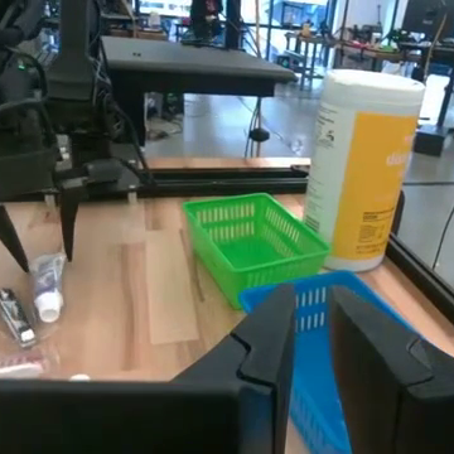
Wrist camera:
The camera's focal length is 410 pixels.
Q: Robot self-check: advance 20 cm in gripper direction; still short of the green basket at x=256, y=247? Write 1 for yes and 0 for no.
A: 1
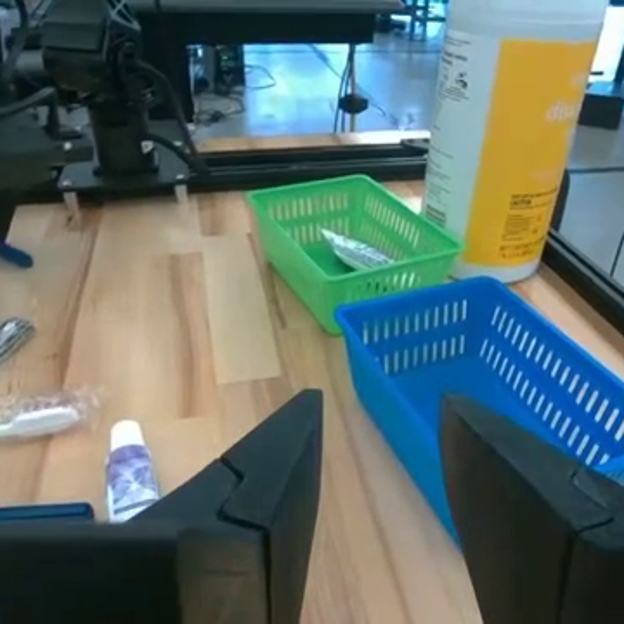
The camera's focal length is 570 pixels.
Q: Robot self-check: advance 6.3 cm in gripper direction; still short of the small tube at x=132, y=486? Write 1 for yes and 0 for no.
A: 1
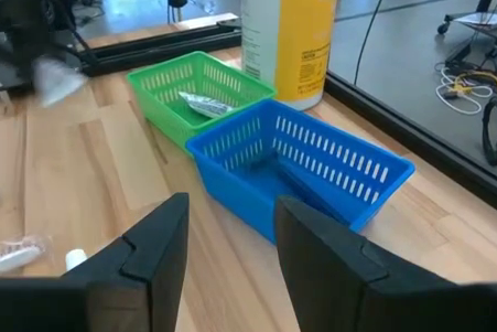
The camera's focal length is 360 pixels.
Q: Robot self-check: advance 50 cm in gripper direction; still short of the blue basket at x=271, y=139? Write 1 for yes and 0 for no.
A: 0
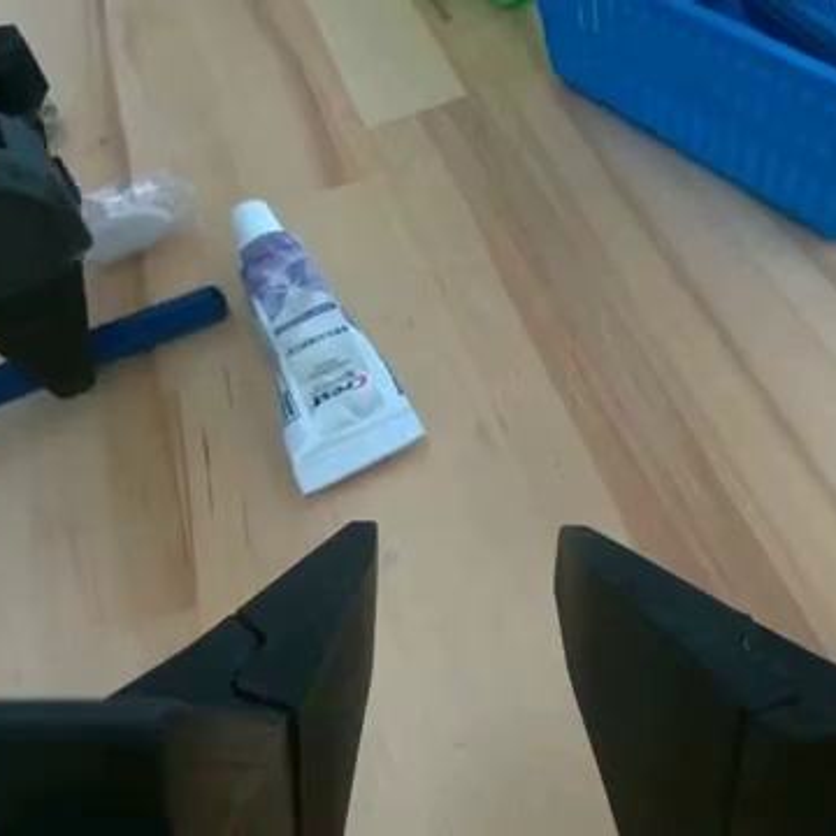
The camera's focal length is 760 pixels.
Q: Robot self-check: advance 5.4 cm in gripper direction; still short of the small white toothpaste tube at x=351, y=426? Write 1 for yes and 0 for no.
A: 1
